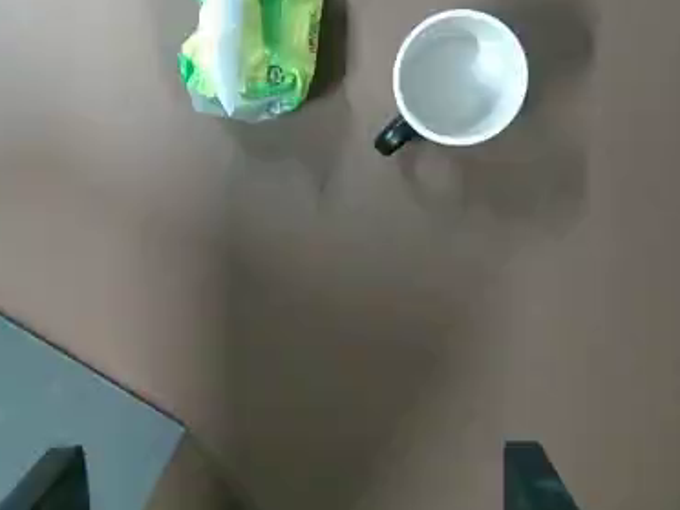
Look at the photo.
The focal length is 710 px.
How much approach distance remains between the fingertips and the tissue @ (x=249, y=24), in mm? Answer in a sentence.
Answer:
The approach-axis offset between the TCP and the tissue @ (x=249, y=24) is 379 mm.
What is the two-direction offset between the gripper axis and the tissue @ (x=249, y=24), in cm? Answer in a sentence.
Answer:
The in-plane displacement from the gripper axis to the tissue @ (x=249, y=24) amounts to 5.9 cm to the left and 14.1 cm up.
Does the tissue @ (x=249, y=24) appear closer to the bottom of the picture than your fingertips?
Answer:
No.
